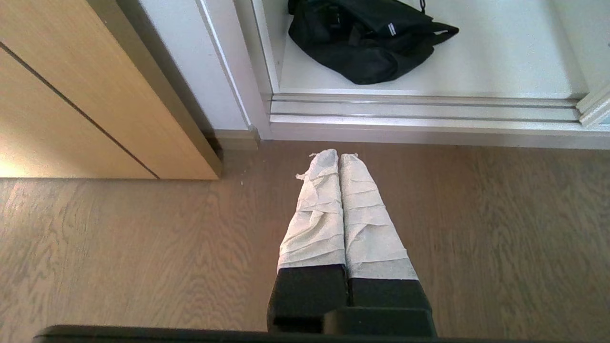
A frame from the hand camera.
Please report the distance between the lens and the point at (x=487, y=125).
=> About 737 mm.
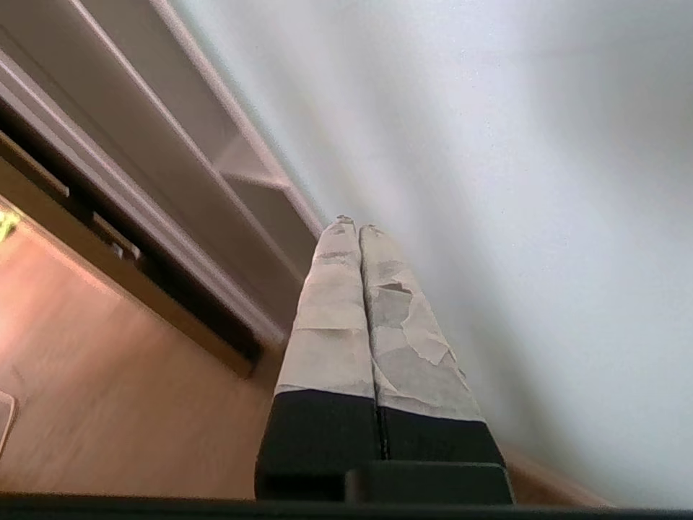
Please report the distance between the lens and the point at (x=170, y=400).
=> About 1217 mm.
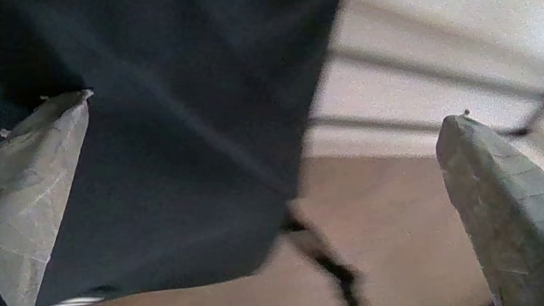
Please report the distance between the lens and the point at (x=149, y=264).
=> About 261 mm.
